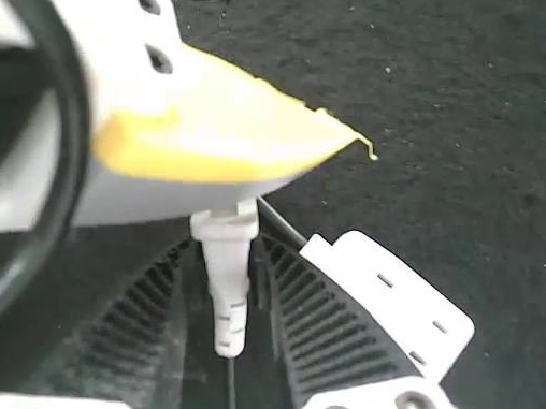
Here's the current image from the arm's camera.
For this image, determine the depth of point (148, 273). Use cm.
10.9 cm
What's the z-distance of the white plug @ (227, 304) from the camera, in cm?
12.4 cm
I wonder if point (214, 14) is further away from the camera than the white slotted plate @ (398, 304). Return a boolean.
true
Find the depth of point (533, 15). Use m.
0.205 m
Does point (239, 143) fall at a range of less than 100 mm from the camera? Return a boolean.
true
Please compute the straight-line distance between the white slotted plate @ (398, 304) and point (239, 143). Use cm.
9.7 cm
